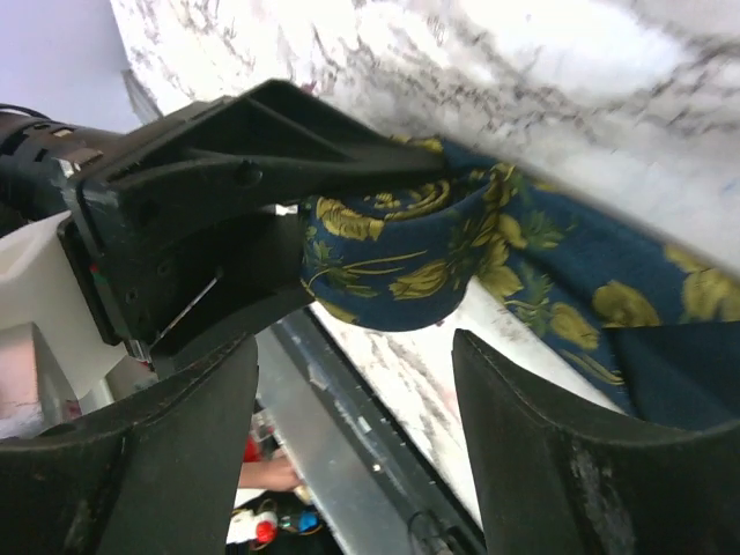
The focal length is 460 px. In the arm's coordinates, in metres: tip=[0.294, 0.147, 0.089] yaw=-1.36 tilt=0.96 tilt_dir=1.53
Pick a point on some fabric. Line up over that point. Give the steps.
Fabric: pixel (391, 259)
Going straight down, the gripper lands at: (420, 305)
Gap right in the image ≈ -0.005 m
Gap up in the image ≈ 0.021 m
Image right, in the arm's axes = (cos(yaw), sin(yaw)) = (cos(-1.36), sin(-1.36)) = (0.209, -0.978)
Image up, in the arm's axes = (-sin(yaw), cos(yaw)) = (0.978, 0.209)
Move = gap right × image right + gap up × image up = -0.005 × (0.209, -0.978) + 0.021 × (0.978, 0.209) = (0.019, 0.009) m
New position = tip + move = (0.294, 0.147) + (0.019, 0.009) = (0.313, 0.156) m
Distance to move = √(0.019² + 0.009²) = 0.021 m
Lined up to begin with (within 0.02 m)? 0.021 ≥ 0.02, so no
